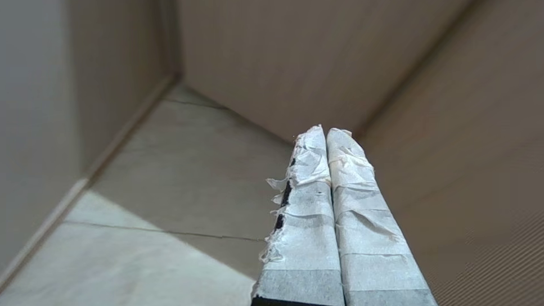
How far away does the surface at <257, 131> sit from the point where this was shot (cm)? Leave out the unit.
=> 93.2
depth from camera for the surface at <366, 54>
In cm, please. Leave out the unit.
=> 55.8
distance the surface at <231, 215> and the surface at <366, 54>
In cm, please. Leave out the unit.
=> 47.7
